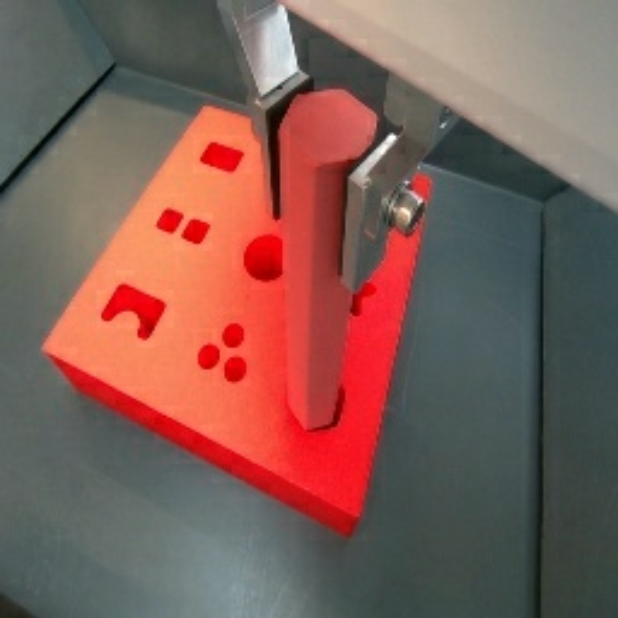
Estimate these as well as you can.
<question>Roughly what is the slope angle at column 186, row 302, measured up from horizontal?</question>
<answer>0°.</answer>
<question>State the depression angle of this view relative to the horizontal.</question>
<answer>56°.</answer>
